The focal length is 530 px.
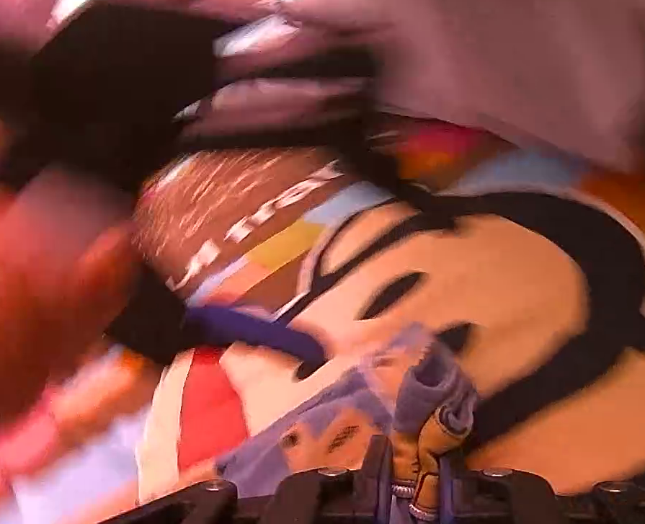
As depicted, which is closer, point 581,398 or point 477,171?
point 581,398

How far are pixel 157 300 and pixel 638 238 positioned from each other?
219 millimetres

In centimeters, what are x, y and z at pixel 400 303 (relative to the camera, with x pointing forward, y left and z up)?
(31.9, -4.6, -2.4)

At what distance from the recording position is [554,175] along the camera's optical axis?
1.090 ft

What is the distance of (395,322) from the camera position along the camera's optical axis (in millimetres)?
303

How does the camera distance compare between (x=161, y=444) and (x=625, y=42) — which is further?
(x=161, y=444)

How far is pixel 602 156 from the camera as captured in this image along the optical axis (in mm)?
254

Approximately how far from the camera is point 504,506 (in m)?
0.084

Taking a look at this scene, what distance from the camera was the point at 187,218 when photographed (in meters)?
0.860

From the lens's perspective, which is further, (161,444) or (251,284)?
(251,284)

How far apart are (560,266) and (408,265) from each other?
0.111 meters

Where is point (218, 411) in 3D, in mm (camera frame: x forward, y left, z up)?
(333, 69, -94)

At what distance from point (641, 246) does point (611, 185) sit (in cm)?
6.8

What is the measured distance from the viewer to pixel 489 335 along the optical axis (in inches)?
9.79

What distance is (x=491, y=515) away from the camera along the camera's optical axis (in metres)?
0.082

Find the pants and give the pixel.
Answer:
(430, 401)

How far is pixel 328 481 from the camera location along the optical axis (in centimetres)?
9.4

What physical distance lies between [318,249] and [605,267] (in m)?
0.260
